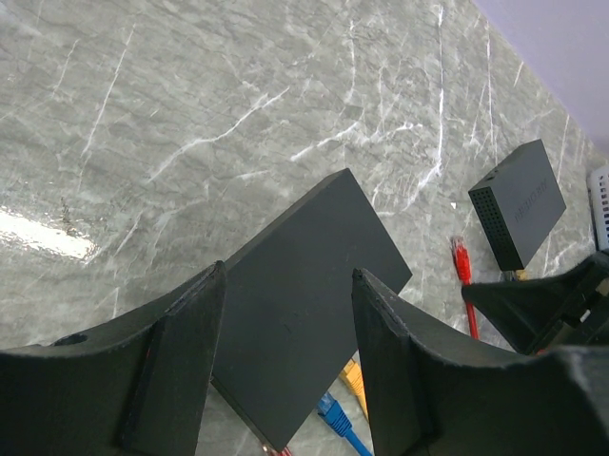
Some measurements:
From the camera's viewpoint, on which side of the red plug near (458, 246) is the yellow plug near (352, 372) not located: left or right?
right

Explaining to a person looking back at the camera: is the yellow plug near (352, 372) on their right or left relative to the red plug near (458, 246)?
right

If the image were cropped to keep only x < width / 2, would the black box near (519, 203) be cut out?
yes

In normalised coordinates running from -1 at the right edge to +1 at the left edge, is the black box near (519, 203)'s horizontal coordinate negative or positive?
negative

